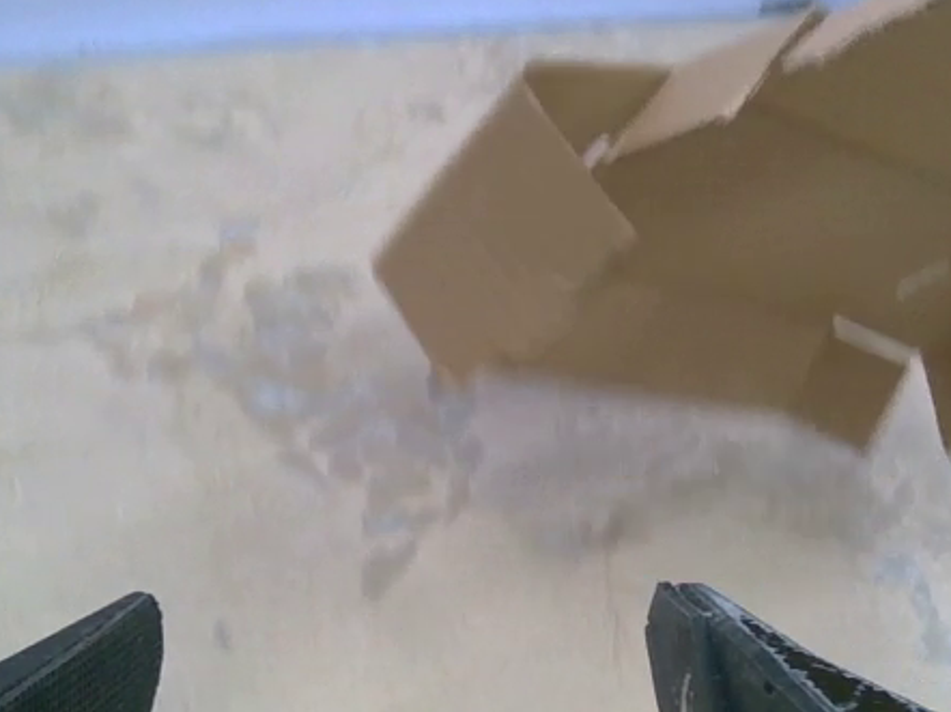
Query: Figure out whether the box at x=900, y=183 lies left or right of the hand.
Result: right
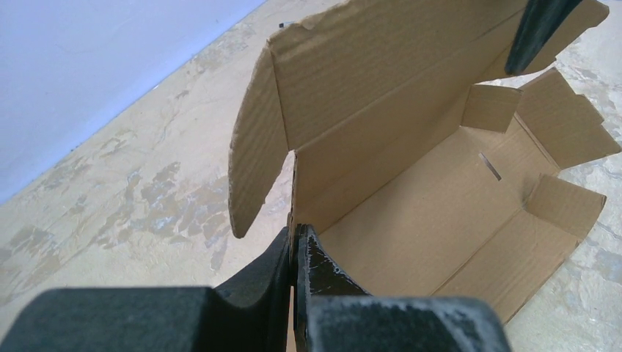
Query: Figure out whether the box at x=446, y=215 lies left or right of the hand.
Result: right
